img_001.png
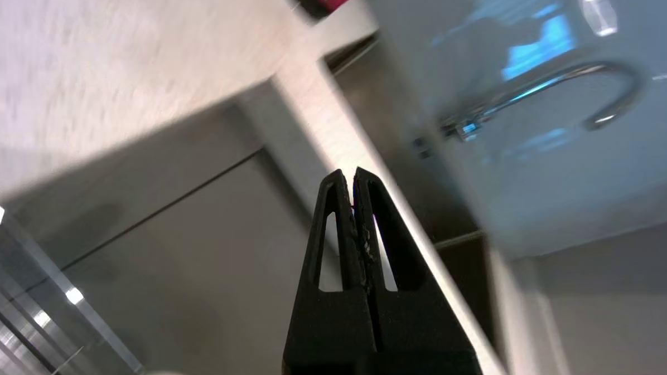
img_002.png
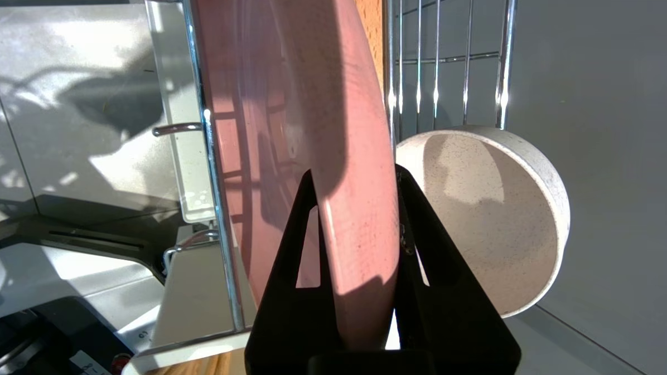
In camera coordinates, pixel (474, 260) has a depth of 230 millimetres.
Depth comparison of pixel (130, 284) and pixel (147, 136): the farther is pixel (147, 136).
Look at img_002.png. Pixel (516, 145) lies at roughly 184 millimetres from the camera.
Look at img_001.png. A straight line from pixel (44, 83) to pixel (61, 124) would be 20 millimetres long.
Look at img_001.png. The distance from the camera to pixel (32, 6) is 163 millimetres.
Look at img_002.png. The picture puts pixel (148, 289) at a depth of 527 millimetres.
